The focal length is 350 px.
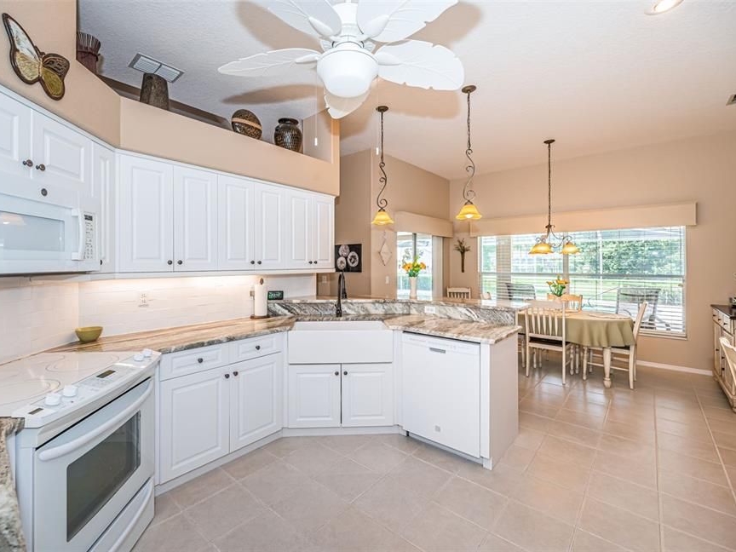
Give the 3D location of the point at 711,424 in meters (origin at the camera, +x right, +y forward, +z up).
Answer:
(2.97, 3.25, -1.29)

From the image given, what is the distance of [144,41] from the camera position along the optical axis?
2300mm

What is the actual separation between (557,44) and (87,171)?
3222 millimetres

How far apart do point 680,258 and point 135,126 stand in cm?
634

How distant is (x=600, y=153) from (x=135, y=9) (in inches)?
228

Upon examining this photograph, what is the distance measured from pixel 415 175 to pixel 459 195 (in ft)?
4.16

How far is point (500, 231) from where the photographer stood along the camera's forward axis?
6055 millimetres

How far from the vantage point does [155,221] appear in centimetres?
235

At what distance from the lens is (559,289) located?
4.70 metres

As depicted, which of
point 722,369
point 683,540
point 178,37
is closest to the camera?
point 683,540

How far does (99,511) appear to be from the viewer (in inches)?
56.6

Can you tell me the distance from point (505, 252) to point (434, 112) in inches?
130

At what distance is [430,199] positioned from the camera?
20.2 feet

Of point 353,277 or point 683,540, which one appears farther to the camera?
point 353,277

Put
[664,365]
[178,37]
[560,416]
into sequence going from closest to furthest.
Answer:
[178,37] → [560,416] → [664,365]

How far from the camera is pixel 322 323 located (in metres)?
2.93

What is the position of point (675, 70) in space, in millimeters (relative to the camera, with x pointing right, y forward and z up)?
(2510, 3046, 1689)

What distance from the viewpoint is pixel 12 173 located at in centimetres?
138

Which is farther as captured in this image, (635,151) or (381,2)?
(635,151)

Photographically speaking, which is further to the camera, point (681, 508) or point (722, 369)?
point (722, 369)

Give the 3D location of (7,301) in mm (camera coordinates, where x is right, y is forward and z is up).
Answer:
(-1955, 1744, -136)

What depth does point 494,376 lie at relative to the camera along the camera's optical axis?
2.48 meters

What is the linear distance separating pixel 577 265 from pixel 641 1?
4.07 m
